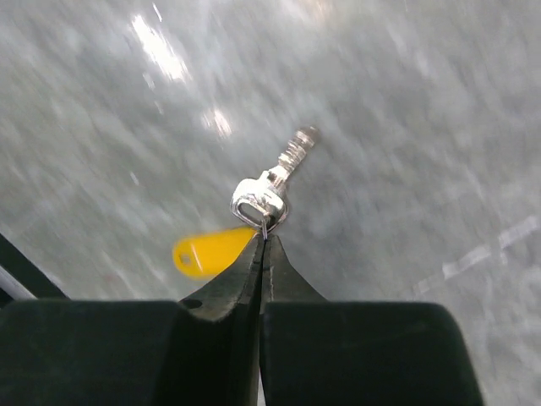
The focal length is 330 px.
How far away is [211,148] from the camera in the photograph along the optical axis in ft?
0.48

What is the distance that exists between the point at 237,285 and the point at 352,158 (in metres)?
0.08

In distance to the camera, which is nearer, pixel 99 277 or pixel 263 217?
pixel 263 217

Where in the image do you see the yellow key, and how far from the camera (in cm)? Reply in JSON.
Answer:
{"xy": [263, 199], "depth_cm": 14.6}

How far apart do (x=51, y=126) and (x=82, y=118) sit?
16mm

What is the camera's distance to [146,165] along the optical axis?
151 mm

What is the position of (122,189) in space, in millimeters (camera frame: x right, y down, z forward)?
(-73, -6, 156)

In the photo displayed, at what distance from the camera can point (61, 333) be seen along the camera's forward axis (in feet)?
0.11

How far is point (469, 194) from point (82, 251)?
187mm

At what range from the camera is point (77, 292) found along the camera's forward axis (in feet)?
0.59

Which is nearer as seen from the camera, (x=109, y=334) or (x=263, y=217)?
(x=109, y=334)

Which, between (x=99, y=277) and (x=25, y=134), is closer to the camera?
(x=25, y=134)

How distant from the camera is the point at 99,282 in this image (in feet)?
0.58

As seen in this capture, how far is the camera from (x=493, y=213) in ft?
0.47

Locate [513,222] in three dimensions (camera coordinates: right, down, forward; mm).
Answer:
(104, 9, 144)

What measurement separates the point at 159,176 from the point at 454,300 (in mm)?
152

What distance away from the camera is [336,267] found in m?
0.16

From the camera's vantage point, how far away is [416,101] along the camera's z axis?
131 millimetres
